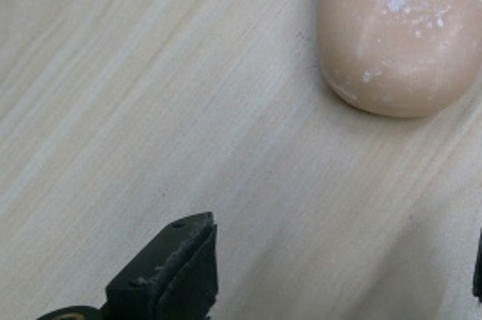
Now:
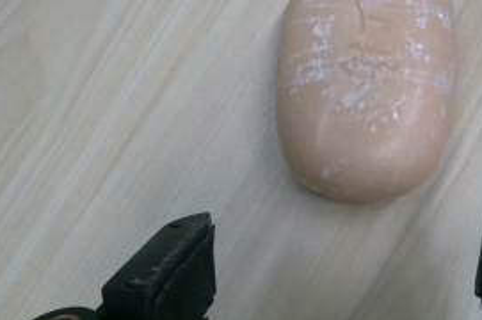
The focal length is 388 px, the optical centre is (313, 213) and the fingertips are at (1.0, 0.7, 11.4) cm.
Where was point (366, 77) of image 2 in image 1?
out of view
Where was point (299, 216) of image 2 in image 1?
[331, 131]
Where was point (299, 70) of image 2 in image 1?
out of view
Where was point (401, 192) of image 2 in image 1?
[438, 105]
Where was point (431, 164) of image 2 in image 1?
[469, 77]
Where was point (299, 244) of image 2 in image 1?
[329, 159]
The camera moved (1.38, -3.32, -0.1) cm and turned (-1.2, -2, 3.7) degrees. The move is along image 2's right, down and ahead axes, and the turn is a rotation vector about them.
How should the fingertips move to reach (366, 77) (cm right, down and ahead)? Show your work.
Match in image 1: out of view, so can't triangulate
Depth by eye ≈ 11.4 cm
Right of the camera = (x - centre x) · depth / focal length = (366 - 313) · 11.4 / 388 = 1.6 cm
Down from the camera = (y - centre y) · depth / focal length = (77 - 213) · 11.4 / 388 = -4.0 cm
Offset = (right, down, depth) - fingertips = (1.6, -4.0, 11.4) - (1.0, 0.7, 11.4) = (0.6, -4.7, 0.0) cm
Between the fingers? no
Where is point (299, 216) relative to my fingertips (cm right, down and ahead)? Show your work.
Match in image 1: (331, 131)
Lens distortion: small
Corrected for the turn = (331, 131) rotated by (1.2, 2, -3.7) degrees = (339, 121)
Disparity in y = 121 - 216 = -95 px
Pixels from centre = 121 - 213 = -92 px
Depth = (focal length · move down - pixels from centre · move ahead) / disparity = (388 · (-3.32) - (-92) · (-0.1)) / (-95) = (-1288.16 - 9.2) / (-95) = -1297.36 / (-95) = 13.7 cm
Right of the camera = (x - centre x) · depth / focal length = (299 - 313) · 13.7 / 388 = -0.5 cm
Down from the camera = (y - centre y) · depth / focal length = (216 - 213) · 13.7 / 388 = 0.1 cm
Offset = (right, down, depth) - fingertips = (-0.5, 0.1, 13.7) - (1.0, 0.7, 11.4) = (-1.5, -0.6, 2.3) cm
Between the fingers? no
